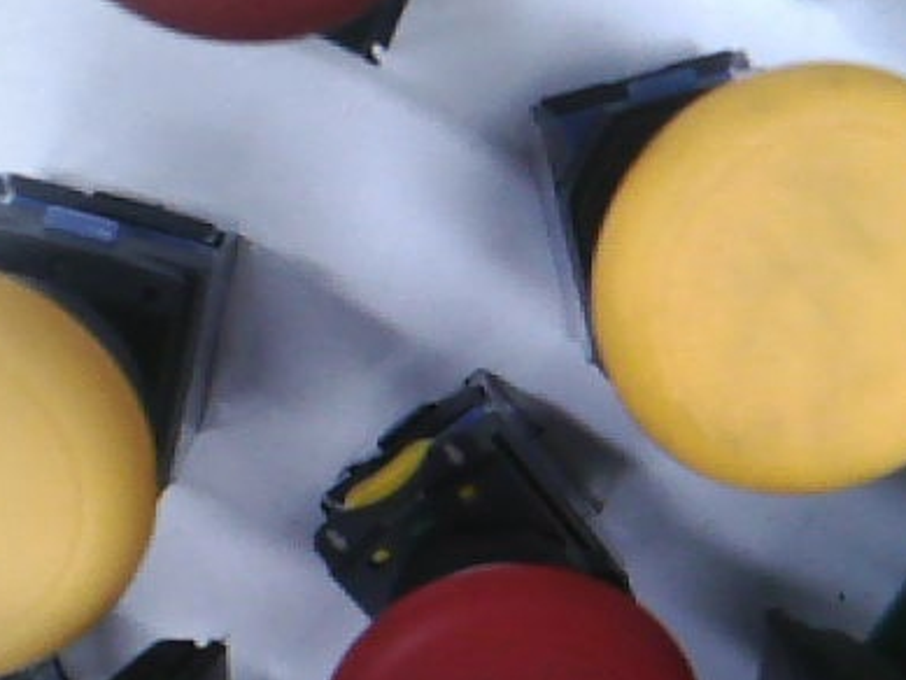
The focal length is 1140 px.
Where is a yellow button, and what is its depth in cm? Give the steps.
Position in the image: (809, 278)
Edge pixels: (809, 66), (809, 490)
Span in pixels = 490 − 66 = 424 px
Real span ≈ 3.7 cm
Depth = focal length × real span / span in pixels = 1140 × 3.7 / 424 = 9.9 cm
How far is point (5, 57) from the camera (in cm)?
15.8
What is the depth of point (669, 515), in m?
0.187
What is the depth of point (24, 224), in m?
0.132
